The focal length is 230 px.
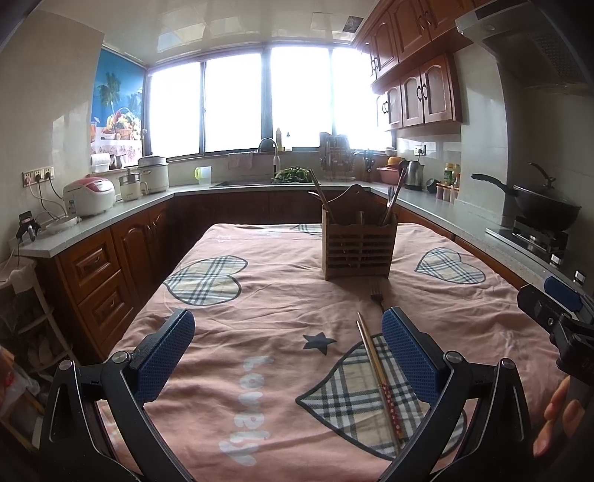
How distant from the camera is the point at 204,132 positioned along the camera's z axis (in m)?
2.048

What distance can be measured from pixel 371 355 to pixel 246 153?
197.9cm

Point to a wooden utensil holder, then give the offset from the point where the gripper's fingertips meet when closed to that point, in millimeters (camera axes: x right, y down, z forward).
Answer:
[358, 246], offset (141, -29, 301)

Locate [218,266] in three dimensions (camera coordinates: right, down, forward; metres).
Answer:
(-0.153, 0.053, 0.507)

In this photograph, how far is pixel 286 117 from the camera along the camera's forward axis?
2023 millimetres

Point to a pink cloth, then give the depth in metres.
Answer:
(260, 296), 0.396 metres

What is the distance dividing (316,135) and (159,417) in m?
2.323

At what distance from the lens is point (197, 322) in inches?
12.59

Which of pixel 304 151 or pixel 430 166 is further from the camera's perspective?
pixel 304 151

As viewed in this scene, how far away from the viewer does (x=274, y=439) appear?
155mm

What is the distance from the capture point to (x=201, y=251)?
1.924ft

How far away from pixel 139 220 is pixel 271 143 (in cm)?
132.4

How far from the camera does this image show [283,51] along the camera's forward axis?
69.15 inches

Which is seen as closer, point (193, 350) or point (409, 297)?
point (193, 350)

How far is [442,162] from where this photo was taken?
130.9cm

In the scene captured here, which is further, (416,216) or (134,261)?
(134,261)

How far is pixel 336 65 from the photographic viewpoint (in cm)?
181.0

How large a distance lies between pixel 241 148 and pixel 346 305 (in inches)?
82.58

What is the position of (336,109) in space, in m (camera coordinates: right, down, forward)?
(0.513, -1.351, 1.985)
